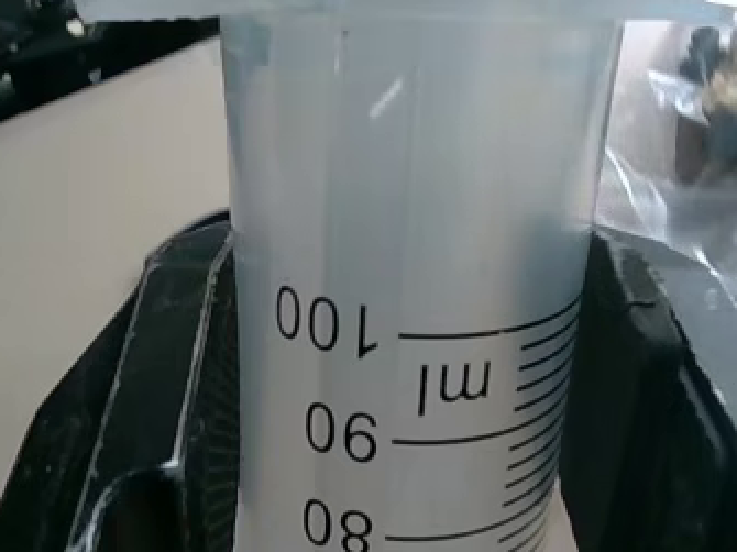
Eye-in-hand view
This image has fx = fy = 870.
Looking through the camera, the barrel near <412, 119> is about three inches away.
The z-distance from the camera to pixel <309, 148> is three inches.
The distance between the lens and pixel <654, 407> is three inches.
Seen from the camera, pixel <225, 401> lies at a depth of three inches.
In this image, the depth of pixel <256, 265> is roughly three inches.
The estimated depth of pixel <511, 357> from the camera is three inches.
